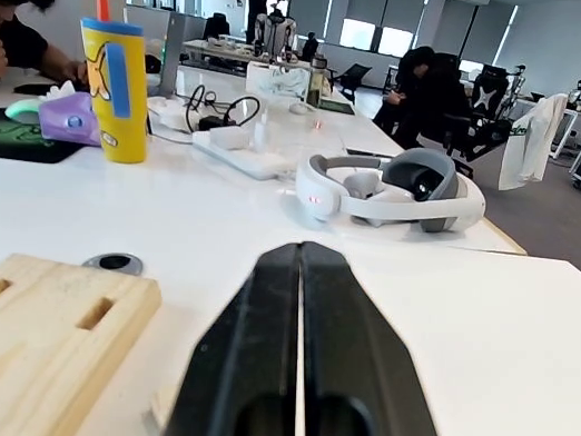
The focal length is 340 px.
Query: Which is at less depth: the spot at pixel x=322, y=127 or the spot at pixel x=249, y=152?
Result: spot at pixel x=249, y=152
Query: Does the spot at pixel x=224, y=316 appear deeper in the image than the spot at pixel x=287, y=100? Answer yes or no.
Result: no
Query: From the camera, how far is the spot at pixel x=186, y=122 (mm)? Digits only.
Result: 825
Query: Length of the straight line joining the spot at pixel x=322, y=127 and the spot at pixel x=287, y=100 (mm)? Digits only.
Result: 448
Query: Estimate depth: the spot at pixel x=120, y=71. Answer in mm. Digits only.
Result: 529
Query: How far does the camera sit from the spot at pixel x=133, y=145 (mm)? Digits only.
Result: 599
